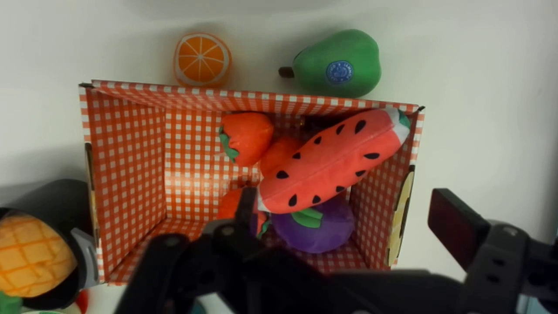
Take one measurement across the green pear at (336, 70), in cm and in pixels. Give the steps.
True size ≈ 7.5 cm
Edge pixels: (302, 88), (378, 49)
Size in the image = sqrt((378 - 302)^2 + (88 - 49)^2) = 85 px
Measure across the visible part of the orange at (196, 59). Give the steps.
True size ≈ 5.3 cm
Edge pixels: (174, 58), (231, 61)
Size in the image = sqrt((231 - 174)^2 + (61 - 58)^2) = 57 px
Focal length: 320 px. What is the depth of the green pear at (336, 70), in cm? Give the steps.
Depth = focal length * true size / size in the image = 320 * 7.5 / 85 = 28.2 cm
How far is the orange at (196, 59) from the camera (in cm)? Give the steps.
Depth = focal length * true size / size in the image = 320 * 5.3 / 57 = 29.8 cm
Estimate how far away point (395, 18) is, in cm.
32.2
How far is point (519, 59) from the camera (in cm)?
33.2
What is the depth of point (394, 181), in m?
0.274
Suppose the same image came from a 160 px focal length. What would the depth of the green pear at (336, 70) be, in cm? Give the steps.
Depth = focal length * true size / size in the image = 160 * 7.5 / 85 = 14.1 cm
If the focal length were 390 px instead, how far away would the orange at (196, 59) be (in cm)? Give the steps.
Depth = focal length * true size / size in the image = 390 * 5.3 / 57 = 36.3 cm
